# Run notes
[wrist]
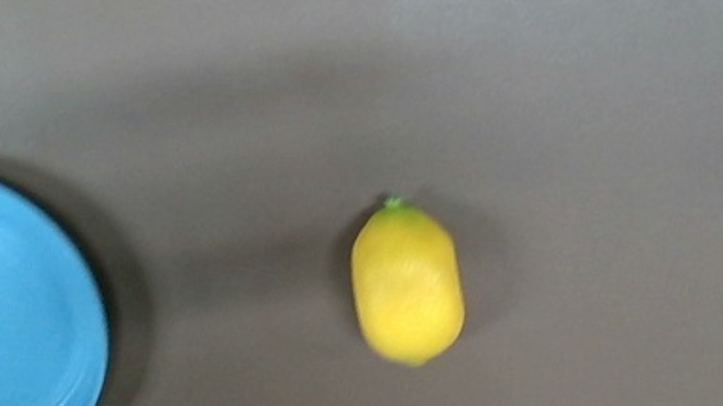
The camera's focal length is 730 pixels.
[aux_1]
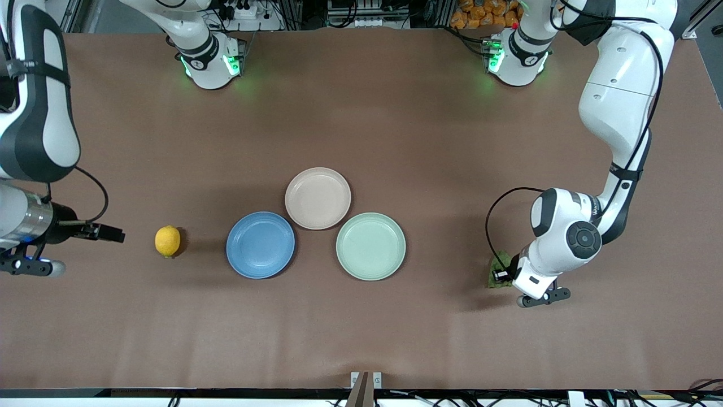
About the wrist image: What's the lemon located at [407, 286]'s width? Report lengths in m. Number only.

0.058

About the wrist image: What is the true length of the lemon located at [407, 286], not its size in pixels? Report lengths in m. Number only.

0.093

